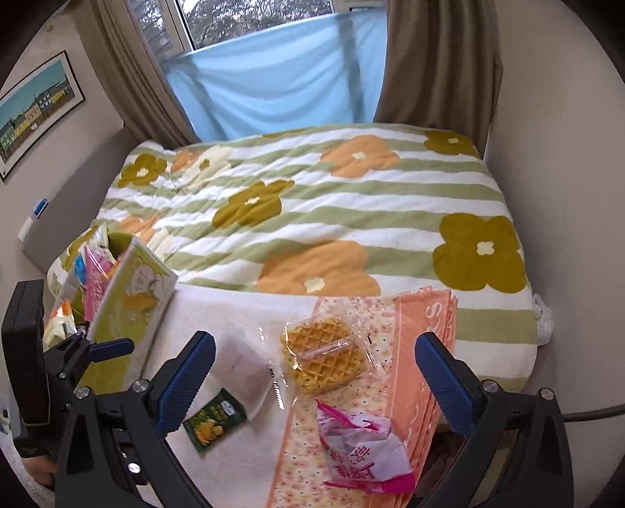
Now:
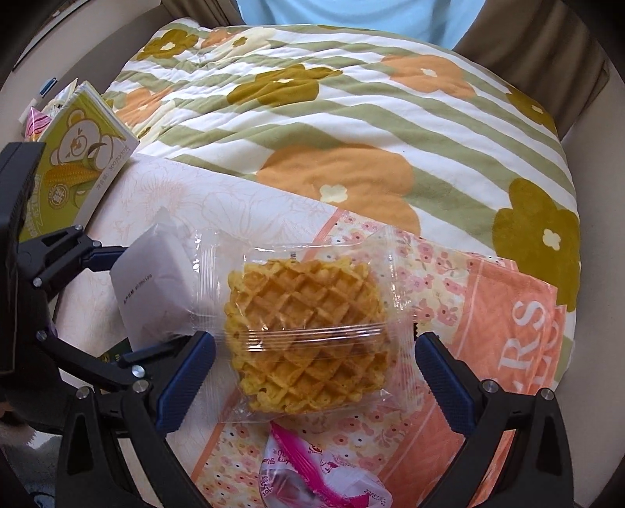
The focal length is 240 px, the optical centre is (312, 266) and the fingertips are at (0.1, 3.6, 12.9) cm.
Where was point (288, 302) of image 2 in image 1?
[308, 340]
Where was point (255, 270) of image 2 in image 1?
[291, 332]
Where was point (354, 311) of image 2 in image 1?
[336, 336]
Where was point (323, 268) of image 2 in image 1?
[319, 324]
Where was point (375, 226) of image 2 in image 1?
[339, 300]
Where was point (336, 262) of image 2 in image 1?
[324, 320]
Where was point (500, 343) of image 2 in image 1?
[423, 330]
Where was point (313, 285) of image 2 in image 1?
[316, 331]
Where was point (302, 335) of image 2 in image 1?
[317, 352]
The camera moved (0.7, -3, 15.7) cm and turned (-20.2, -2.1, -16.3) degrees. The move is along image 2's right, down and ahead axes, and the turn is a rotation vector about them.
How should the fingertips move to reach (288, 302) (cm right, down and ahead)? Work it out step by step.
In image 1: (308, 340)
Lens distortion: too large to triangulate
Estimated depth ≈ 10.9 cm
Right of the camera = (x − centre x) × depth / focal length = (288 − 312) × 10.9 / 240 = -1.1 cm
Down from the camera = (y − centre y) × depth / focal length = (302 − 266) × 10.9 / 240 = 1.6 cm
From the fingertips = (right, down, depth) − fingertips = (-1.1, 1.6, 10.9) − (0.1, 3.6, 12.9) = (-1.2, -2.0, -2.0) cm
Would closing now pinch that exact spot? no
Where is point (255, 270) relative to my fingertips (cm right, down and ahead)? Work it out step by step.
In image 1: (291, 332)
Lens distortion: small
Corrected for the turn = (291, 332) rotated by (20.2, 2.1, 16.3) degrees = (295, 240)
Parallax in x = 295 − 255 = 40 px
Pixels from centre = 295 − 312 = -17 px
Depth = (focal length × move right − pixels from centre × move ahead) / parallax = (240 × 0.7 − (-17) × 15.7) / 40 = (168 − (-266.9)) / 40 = 434.9 / 40 = 10.9 cm
Right of the camera = (x − centre x) × depth / focal length = (255 − 312) × 10.9 / 240 = -2.6 cm
Down from the camera = (y − centre y) × depth / focal length = (270 − 266) × 10.9 / 240 = 0.2 cm
From the fingertips = (right, down, depth) − fingertips = (-2.6, 0.2, 10.9) − (0.1, 3.6, 12.9) = (-2.7, -3.4, -2.0) cm
Would closing now pinch that exact spot? no
